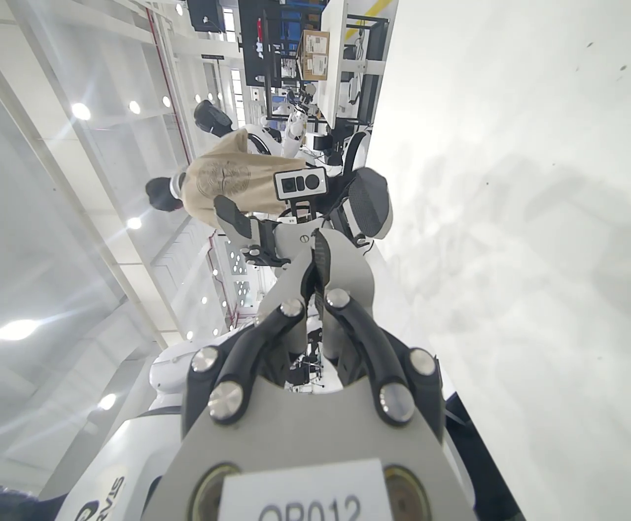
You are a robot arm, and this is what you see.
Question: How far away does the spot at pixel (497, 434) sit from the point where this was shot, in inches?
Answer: About 7.5 inches from the camera.

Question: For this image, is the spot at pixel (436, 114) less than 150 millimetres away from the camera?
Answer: no

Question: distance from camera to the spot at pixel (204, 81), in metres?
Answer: 4.898 metres or so.

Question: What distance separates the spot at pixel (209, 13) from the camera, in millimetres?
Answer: I'd say 3959 millimetres.

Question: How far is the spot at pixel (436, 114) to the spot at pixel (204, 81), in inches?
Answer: Straight line: 253.6 inches.

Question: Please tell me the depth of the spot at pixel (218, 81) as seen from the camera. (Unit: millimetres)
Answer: I'd estimate 4873 millimetres.

